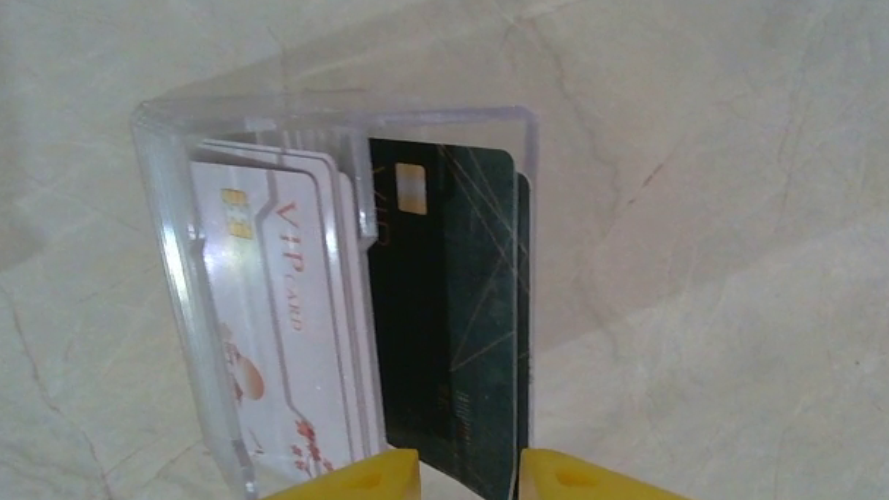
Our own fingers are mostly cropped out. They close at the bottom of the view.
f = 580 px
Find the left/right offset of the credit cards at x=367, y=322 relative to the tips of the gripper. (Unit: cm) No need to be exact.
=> 2 left
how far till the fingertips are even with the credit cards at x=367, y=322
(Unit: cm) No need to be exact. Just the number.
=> 4
